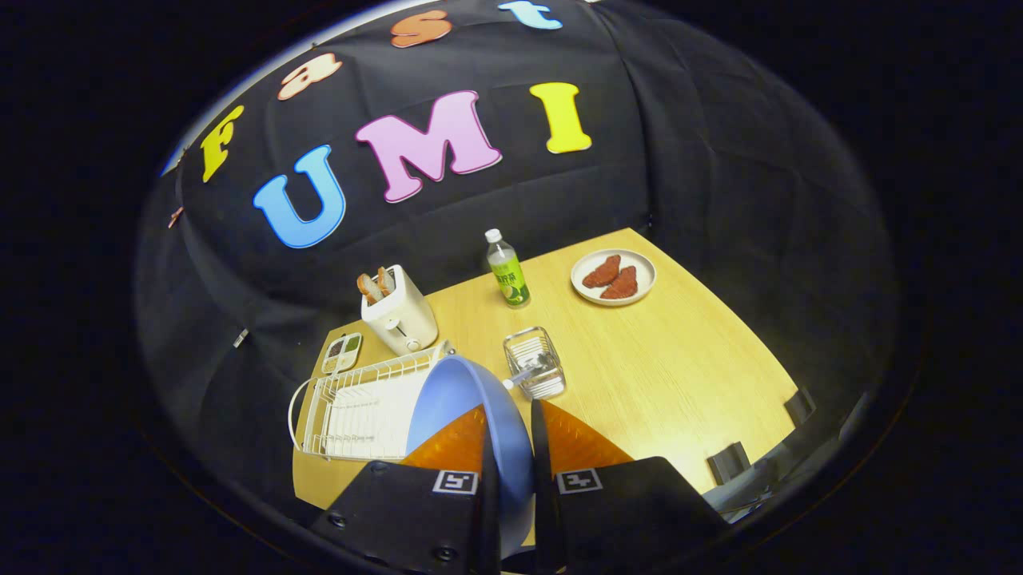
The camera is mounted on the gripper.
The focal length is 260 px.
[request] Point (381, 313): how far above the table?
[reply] 166mm
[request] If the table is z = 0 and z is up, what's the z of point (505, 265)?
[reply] 144mm
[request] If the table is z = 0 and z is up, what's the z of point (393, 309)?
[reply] 160mm
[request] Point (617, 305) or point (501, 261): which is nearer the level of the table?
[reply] point (617, 305)
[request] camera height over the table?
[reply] 414mm
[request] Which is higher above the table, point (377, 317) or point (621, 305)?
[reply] point (377, 317)
